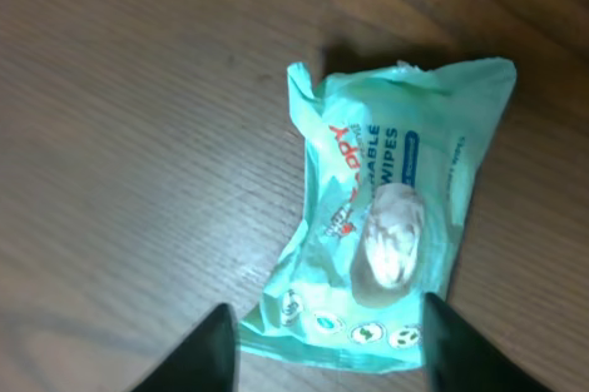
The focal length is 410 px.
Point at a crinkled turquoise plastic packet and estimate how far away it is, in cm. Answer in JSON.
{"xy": [395, 123], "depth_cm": 12.4}
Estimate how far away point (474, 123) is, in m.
0.131
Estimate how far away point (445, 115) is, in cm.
12.9
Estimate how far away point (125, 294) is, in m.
0.200
